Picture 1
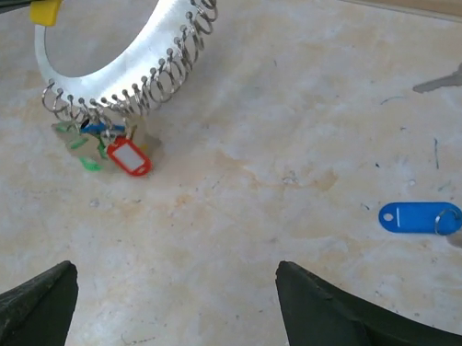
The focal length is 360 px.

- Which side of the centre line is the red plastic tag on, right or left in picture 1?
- Left
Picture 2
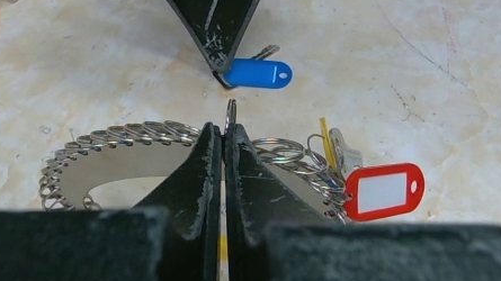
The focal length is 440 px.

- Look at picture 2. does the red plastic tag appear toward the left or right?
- Right
